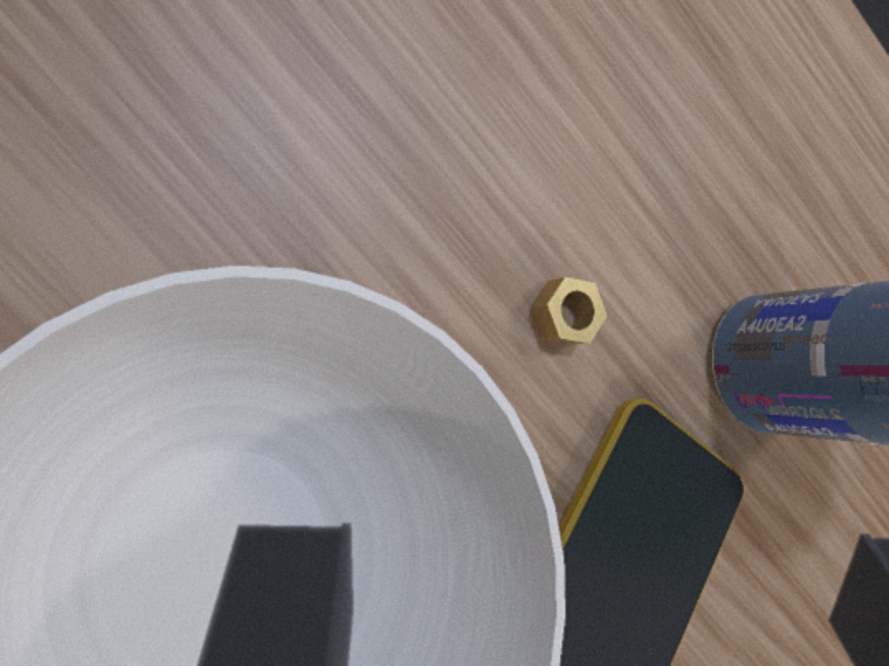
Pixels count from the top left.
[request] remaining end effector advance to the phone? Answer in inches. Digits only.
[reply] 6.5
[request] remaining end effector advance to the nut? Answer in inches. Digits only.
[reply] 8.4
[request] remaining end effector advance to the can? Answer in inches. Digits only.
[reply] 7.0
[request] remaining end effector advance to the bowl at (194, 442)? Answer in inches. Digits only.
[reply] 5.2
